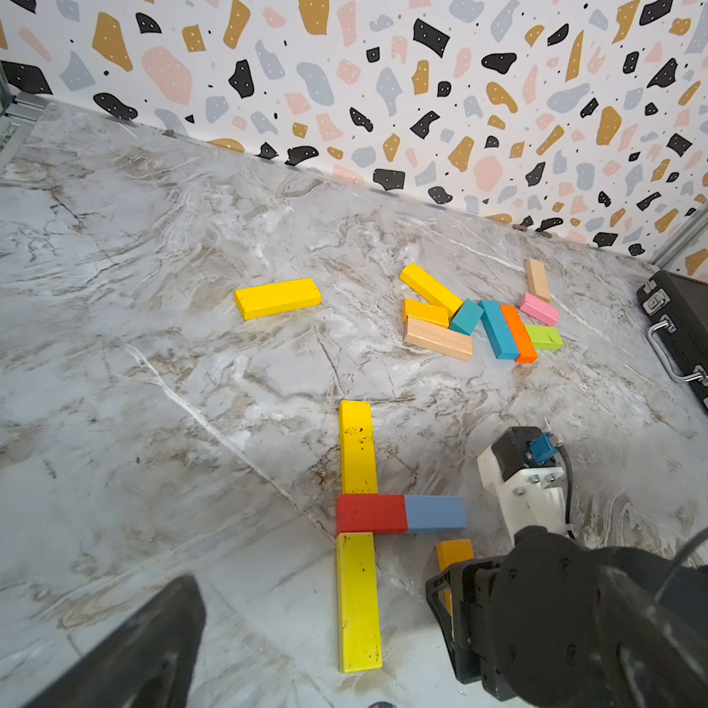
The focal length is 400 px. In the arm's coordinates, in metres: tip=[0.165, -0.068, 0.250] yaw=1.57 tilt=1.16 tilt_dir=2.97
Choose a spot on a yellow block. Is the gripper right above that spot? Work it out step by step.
Yellow block: at (359, 623)
Where the gripper would land: (271, 661)
Error right in the picture ≈ 0.059 m
Error up in the picture ≈ 0.022 m
Picture right, in the arm's axes = (cos(yaw), sin(yaw)) = (cos(1.57), sin(1.57)) = (0.001, 1.000)
Picture up, in the arm's axes = (-sin(yaw), cos(yaw)) = (-1.000, 0.001)
Move = error right × picture right + error up × picture up = 0.059 × (0.001, 1.000) + 0.022 × (-1.000, 0.001) = (-0.022, 0.059) m
Target = tip + move = (0.165, -0.068) + (-0.022, 0.059) = (0.143, -0.009) m
Length of the move = √((-0.022)² + 0.059²) = 0.063 m
Lined up (within 0.02 m)? 0.063 ≥ 0.02, so no
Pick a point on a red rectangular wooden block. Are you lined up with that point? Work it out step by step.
Red rectangular wooden block: at (367, 512)
Where the gripper would land: (271, 661)
Error right in the picture ≈ 0.060 m
Error up in the picture ≈ 0.099 m
Picture right, in the arm's axes = (cos(yaw), sin(yaw)) = (cos(1.57), sin(1.57)) = (0.001, 1.000)
Picture up, in the arm's axes = (-sin(yaw), cos(yaw)) = (-1.000, 0.001)
Move = error right × picture right + error up × picture up = 0.060 × (0.001, 1.000) + 0.099 × (-1.000, 0.001) = (-0.099, 0.060) m
Target = tip + move = (0.165, -0.068) + (-0.099, 0.060) = (0.066, -0.008) m
Length of the move = √((-0.099)² + 0.060²) = 0.116 m
Lined up (within 0.02 m)? 0.116 ≥ 0.02, so no
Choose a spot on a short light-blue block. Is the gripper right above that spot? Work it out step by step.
Short light-blue block: at (430, 512)
Where the gripper would land: (271, 661)
Error right in the picture ≈ 0.120 m
Error up in the picture ≈ 0.105 m
Picture right, in the arm's axes = (cos(yaw), sin(yaw)) = (cos(1.57), sin(1.57)) = (0.001, 1.000)
Picture up, in the arm's axes = (-sin(yaw), cos(yaw)) = (-1.000, 0.001)
Move = error right × picture right + error up × picture up = 0.120 × (0.001, 1.000) + 0.105 × (-1.000, 0.001) = (-0.105, 0.120) m
Target = tip + move = (0.165, -0.068) + (-0.105, 0.120) = (0.060, 0.052) m
Length of the move = √((-0.105)² + 0.120²) = 0.159 m
Lined up (within 0.02 m)? 0.159 ≥ 0.02, so no
